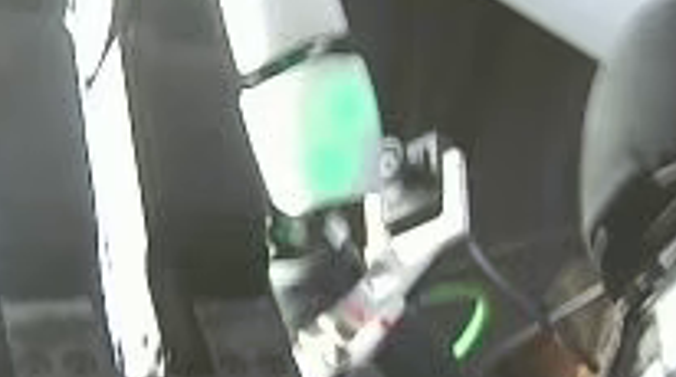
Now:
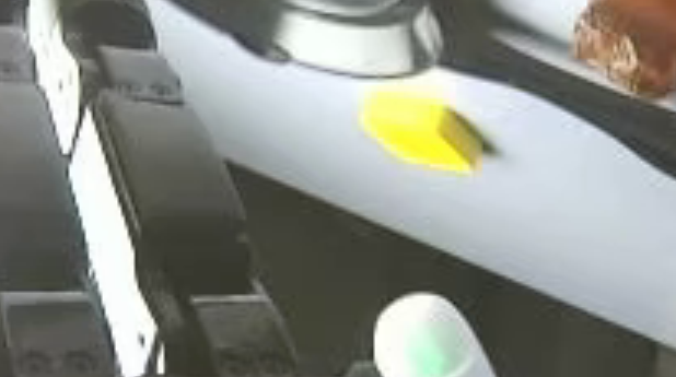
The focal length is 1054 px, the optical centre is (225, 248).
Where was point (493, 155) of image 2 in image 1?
out of view
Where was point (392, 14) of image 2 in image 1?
out of view
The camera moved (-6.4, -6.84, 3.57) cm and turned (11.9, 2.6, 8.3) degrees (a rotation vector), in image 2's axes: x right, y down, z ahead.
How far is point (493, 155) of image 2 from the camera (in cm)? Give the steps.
In image 1: out of view, so can't triangulate
Estimated depth ~ 53.5 cm
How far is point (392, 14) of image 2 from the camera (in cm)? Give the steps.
In image 1: out of view, so can't triangulate
Estimated depth ~ 40.1 cm
